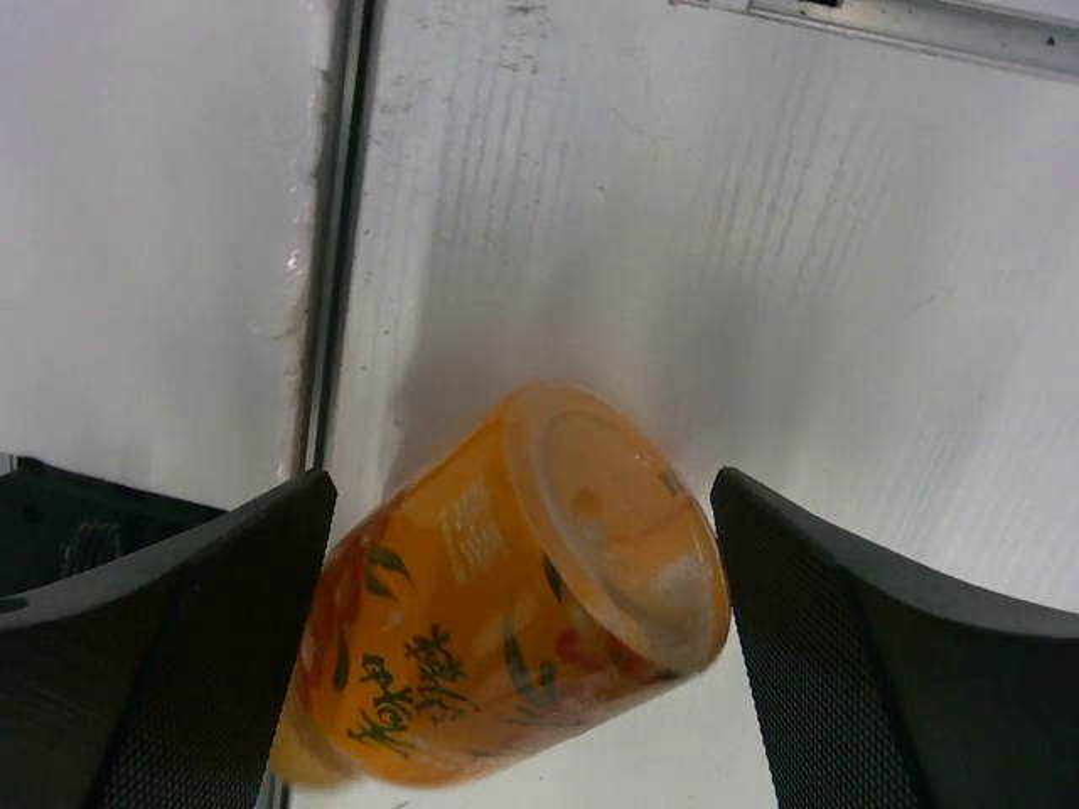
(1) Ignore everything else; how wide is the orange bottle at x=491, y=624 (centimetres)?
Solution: 5.7 centimetres
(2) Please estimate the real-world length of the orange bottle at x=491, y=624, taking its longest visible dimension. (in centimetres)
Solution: 9.5 centimetres
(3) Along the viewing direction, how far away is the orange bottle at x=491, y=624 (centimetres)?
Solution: 11.3 centimetres
